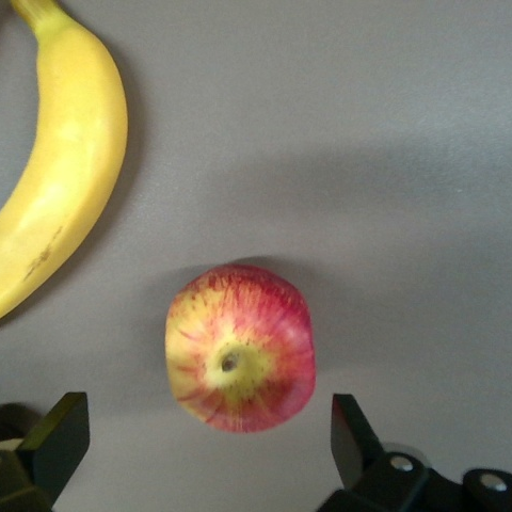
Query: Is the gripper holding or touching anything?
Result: No, nothing
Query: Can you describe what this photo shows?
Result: A banana and an apple lie on a plain grey surface, seen from above. The banana is partly cut off at the left edge, and the apple is nearer the middle. Two dark gripper fingers reach in from the bottom corners.
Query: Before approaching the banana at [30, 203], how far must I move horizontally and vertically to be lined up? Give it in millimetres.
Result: 81 millimetres to the left and 86 millimetres up
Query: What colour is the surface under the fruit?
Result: The surface is grey.
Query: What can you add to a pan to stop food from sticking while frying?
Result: Oil or butter
